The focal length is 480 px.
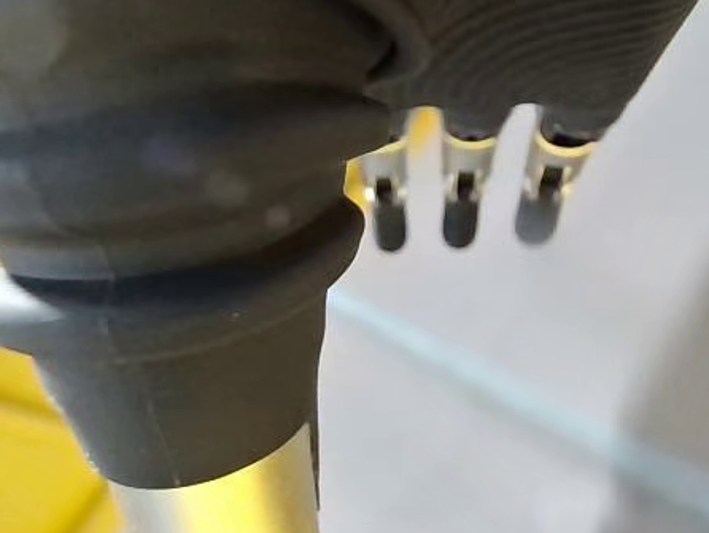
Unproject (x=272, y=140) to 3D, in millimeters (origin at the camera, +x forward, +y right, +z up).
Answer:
(52, -8, 13)

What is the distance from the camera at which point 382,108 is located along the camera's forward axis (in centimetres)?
6.3

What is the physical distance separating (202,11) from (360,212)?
3.4 cm

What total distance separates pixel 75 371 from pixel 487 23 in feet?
0.214

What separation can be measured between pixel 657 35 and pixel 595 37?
15 mm

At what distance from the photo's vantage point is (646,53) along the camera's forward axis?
3.00 inches

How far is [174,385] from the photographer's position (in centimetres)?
6.6

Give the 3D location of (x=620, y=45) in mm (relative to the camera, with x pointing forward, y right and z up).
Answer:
(67, 38, 32)

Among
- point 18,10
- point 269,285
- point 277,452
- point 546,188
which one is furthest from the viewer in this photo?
point 546,188

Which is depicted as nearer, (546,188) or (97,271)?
(97,271)

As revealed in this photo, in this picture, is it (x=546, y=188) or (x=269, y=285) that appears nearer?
(x=269, y=285)

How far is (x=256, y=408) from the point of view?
0.245ft

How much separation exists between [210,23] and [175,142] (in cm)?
1.1

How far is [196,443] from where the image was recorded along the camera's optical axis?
0.073m

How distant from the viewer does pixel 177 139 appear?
49 millimetres

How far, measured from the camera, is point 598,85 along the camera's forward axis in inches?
3.00

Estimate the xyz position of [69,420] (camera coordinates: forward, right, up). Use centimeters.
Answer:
(6.8, -3.8, -2.1)

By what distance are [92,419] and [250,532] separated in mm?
38

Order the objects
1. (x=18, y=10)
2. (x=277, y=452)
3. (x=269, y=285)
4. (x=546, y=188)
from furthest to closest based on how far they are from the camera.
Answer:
(x=546, y=188), (x=277, y=452), (x=269, y=285), (x=18, y=10)

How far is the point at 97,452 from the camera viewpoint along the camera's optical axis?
0.229ft

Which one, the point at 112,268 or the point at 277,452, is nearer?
the point at 112,268

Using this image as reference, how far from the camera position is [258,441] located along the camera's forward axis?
79 millimetres
